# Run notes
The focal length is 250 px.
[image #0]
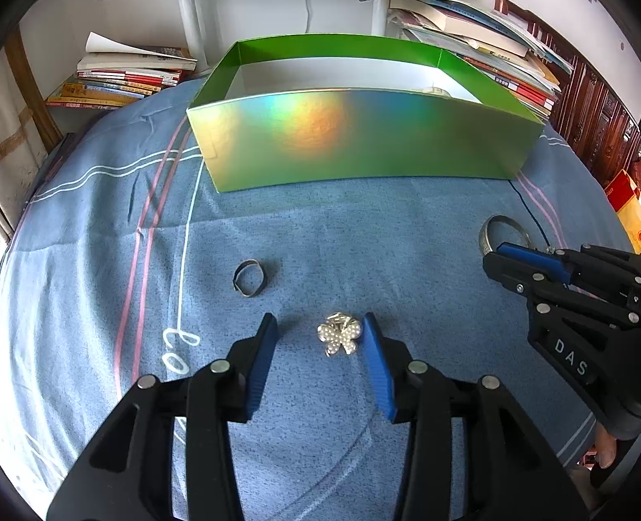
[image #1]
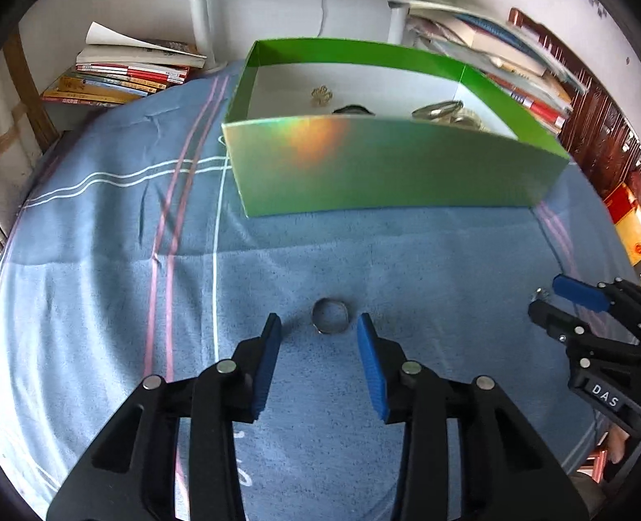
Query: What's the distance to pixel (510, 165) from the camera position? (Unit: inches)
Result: 5.4in
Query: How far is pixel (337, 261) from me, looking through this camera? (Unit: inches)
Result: 6.0in
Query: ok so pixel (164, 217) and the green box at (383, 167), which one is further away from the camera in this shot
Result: pixel (164, 217)
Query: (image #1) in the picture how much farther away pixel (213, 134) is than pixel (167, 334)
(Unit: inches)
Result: 3.5in
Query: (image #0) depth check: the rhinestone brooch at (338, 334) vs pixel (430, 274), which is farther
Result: pixel (430, 274)
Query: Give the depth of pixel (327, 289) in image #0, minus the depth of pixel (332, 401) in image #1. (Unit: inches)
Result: 1.0in
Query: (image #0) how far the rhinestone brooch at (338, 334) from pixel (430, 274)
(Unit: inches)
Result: 2.7in
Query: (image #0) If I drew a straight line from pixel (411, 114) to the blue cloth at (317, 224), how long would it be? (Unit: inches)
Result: 3.7in
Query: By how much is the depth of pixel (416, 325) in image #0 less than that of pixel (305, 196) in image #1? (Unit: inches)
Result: 0.9in
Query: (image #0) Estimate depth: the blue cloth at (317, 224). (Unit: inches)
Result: 6.3in
